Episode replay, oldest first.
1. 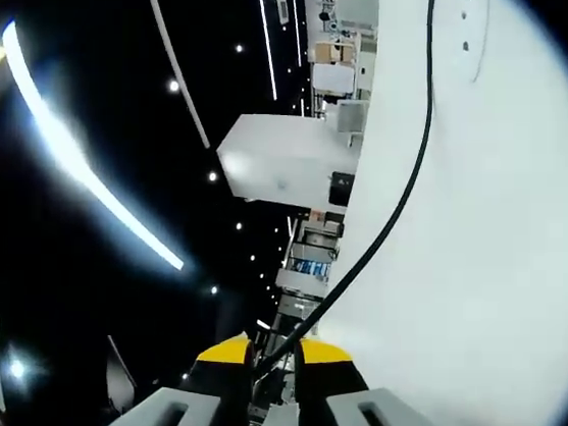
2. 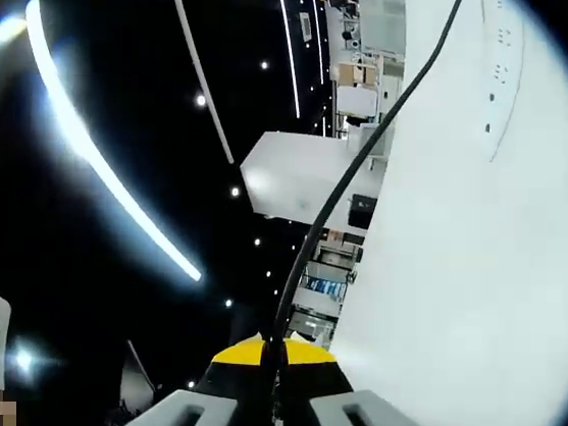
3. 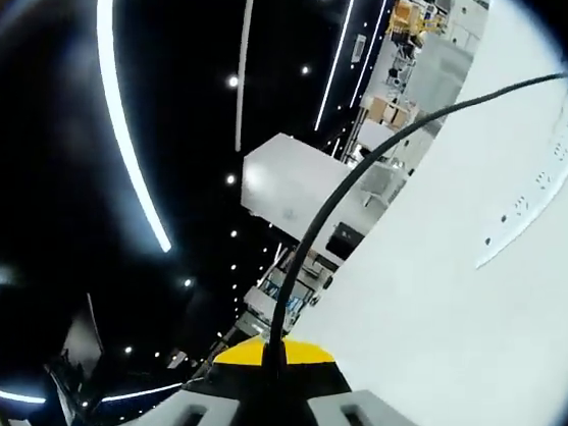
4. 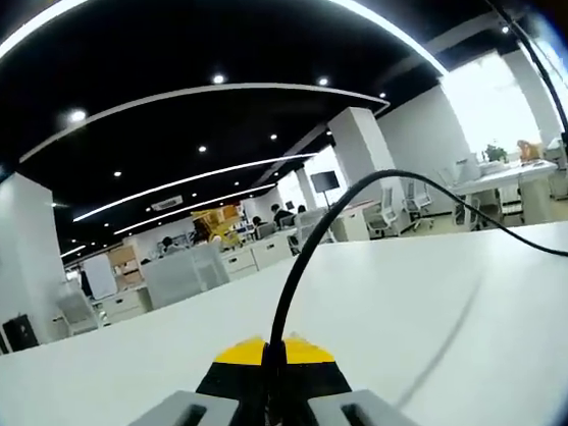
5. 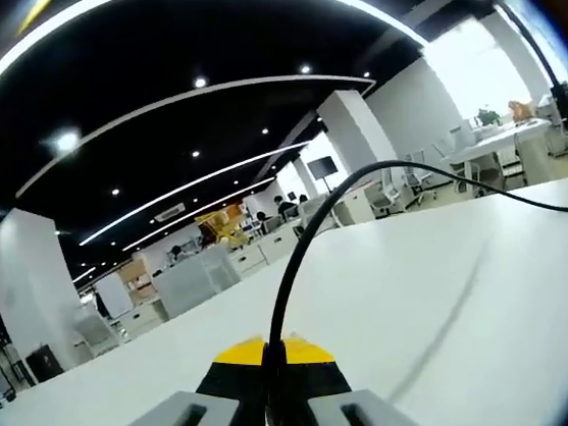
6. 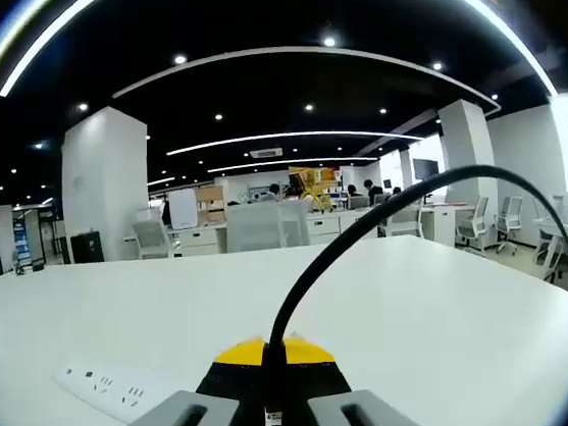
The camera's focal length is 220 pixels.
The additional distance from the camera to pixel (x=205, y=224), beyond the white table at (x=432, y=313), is 1.93 meters.
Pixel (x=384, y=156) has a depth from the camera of 5.35 meters.
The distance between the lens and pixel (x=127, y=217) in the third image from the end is 4.70 meters.
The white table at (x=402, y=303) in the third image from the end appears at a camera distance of 0.22 meters.
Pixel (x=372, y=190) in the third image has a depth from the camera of 2.32 meters.
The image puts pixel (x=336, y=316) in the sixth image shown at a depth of 0.25 meters.
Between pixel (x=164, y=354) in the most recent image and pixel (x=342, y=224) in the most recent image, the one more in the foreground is pixel (x=164, y=354) in the most recent image.
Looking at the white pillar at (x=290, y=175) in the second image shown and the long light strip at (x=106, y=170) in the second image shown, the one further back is the white pillar.
